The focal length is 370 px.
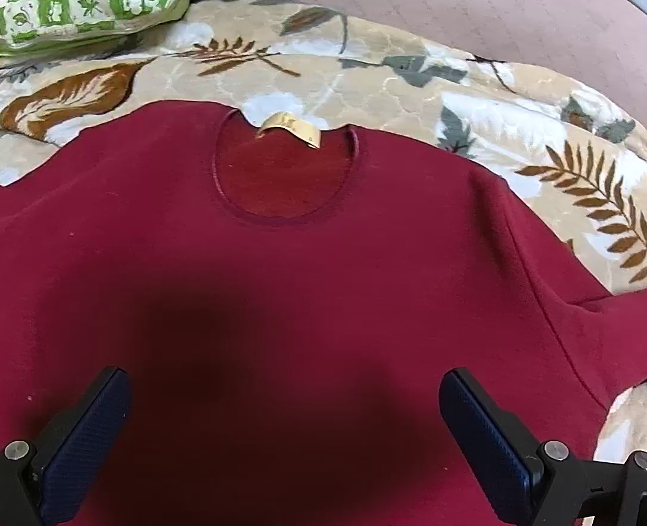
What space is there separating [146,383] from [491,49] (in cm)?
45.0

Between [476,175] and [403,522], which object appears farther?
[476,175]

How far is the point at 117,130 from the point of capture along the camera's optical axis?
20.9 cm

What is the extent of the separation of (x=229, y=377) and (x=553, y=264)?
20.6 centimetres

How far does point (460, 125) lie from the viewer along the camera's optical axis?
274 millimetres

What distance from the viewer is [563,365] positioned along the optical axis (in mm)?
154

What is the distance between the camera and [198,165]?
0.682 ft

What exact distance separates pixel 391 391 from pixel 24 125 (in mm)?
351

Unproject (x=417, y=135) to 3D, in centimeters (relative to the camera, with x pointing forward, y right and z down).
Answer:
(27.4, 7.6, -10.0)

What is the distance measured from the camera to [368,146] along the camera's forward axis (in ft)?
0.792

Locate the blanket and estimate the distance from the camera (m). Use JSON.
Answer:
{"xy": [485, 95], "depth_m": 0.279}

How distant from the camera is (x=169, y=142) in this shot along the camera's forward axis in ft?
0.684

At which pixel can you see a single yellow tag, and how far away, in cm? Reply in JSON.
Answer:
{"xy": [292, 127], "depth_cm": 24.0}

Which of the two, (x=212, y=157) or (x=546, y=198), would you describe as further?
(x=546, y=198)

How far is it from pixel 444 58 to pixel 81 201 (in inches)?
14.57

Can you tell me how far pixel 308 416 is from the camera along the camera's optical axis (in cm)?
14.1

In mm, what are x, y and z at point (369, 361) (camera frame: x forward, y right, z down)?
(154, 20, 42)

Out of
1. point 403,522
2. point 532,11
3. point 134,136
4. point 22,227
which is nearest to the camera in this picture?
point 403,522

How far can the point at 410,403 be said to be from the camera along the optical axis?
0.484 ft
